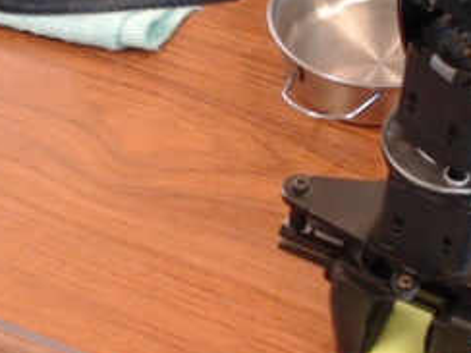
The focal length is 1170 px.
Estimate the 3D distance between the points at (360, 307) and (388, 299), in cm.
2.7
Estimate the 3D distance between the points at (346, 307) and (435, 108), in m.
0.09
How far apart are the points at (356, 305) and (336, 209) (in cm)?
3.3
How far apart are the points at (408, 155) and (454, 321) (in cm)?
6.5
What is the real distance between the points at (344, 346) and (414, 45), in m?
0.13
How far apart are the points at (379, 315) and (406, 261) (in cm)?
4.6
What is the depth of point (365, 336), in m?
0.39
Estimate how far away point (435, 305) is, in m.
0.38
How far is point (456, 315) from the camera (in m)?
0.36
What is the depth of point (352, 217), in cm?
36.8
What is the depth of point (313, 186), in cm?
37.5
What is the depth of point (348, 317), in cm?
38.4
